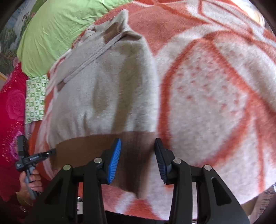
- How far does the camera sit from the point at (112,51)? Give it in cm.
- 24.0 cm.
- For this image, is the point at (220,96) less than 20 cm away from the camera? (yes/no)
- Yes.
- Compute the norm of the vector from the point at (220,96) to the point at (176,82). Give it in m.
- 0.059 m.
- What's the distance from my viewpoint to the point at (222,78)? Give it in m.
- 0.093 m.
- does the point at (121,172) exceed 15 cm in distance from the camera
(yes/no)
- No.
